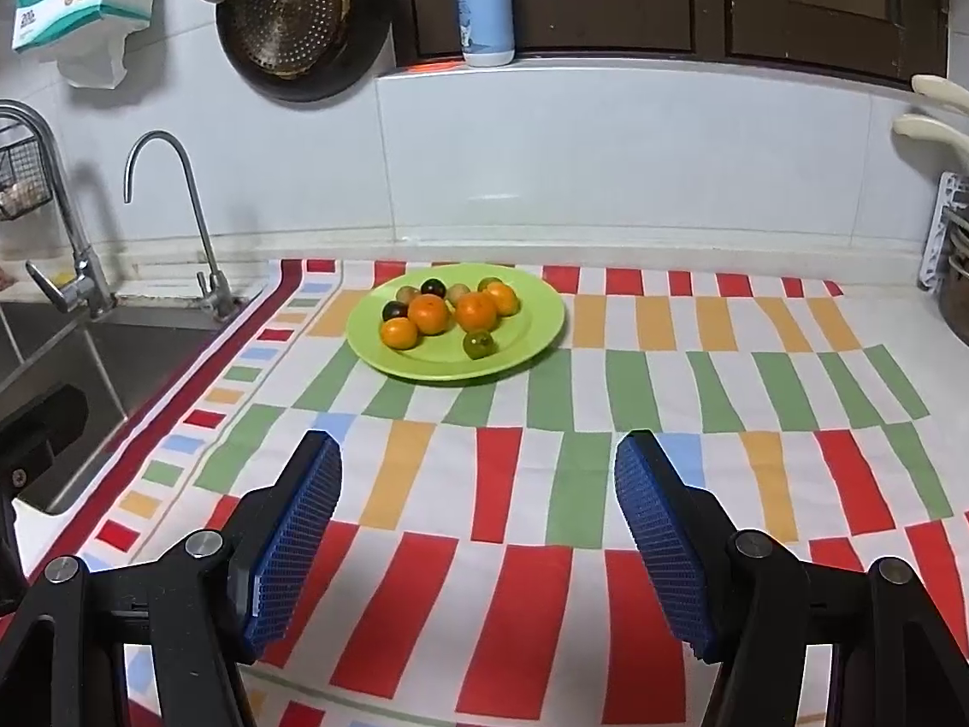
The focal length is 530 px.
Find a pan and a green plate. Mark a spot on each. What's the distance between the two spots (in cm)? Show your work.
Pan: at (306, 35), depth ≈ 49.9 cm
Green plate: at (439, 359), depth ≈ 48.8 cm
Difference across the image ≈ 37.3 cm
Depth difference = 49.9 - 48.8 = 1.1 cm
Straight-line distance = √(difference across the image² + depth difference²) = √(37.3² + 1.1²) = 37.3 cm
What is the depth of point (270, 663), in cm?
23.1
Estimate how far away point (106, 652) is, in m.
0.05
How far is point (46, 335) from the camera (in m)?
0.63
